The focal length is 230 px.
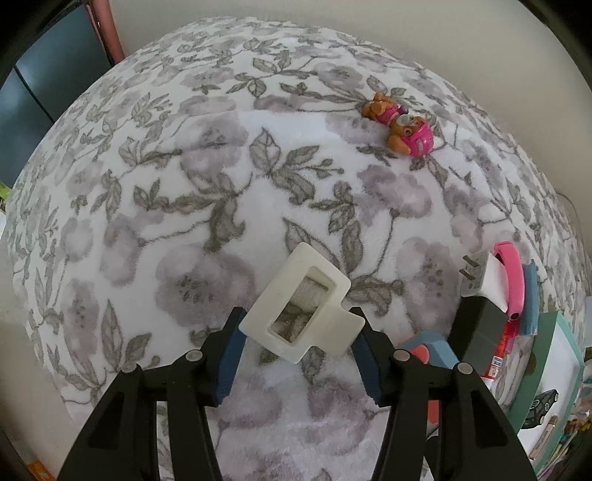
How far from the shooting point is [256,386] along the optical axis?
0.125 m

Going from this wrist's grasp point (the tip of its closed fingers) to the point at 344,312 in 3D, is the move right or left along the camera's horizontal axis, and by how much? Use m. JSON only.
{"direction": "right", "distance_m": 0.024}

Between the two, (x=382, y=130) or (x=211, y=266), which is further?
(x=382, y=130)

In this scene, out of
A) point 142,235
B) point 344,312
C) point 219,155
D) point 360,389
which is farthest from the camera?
point 219,155

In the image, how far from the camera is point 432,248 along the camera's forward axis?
157 millimetres

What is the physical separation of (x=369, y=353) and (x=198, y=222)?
0.453 feet

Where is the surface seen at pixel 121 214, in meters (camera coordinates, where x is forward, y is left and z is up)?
(0.153, 0.150, 0.035)

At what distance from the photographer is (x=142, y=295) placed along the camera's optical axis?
0.137 metres

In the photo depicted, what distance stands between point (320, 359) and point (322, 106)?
0.736ft

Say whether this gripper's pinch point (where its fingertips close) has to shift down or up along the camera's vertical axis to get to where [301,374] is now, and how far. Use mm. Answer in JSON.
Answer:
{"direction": "down", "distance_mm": 41}

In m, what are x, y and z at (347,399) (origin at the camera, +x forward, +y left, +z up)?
(0.125, -0.034, -0.096)

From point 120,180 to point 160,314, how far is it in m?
0.138

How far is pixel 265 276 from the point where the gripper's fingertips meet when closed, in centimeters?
3.1

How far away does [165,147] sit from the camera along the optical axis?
0.562 feet

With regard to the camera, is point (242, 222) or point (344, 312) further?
point (242, 222)

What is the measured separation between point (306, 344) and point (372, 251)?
0.085 metres

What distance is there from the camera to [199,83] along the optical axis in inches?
8.05

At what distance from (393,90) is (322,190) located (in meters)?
0.200

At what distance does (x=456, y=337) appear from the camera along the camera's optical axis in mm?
128

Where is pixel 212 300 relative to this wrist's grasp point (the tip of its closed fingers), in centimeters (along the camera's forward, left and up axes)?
(0.9, 5.3, 0.4)

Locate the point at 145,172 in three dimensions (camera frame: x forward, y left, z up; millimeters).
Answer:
(164, 136, 75)

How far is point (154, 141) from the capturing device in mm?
174

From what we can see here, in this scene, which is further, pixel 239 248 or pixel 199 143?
pixel 199 143

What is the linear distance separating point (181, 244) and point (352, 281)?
122 millimetres

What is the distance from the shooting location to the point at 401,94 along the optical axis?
0.212m

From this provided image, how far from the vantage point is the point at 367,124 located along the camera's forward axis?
0.571 ft

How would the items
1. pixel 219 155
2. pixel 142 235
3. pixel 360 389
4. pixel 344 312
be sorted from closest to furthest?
pixel 344 312 < pixel 360 389 < pixel 142 235 < pixel 219 155
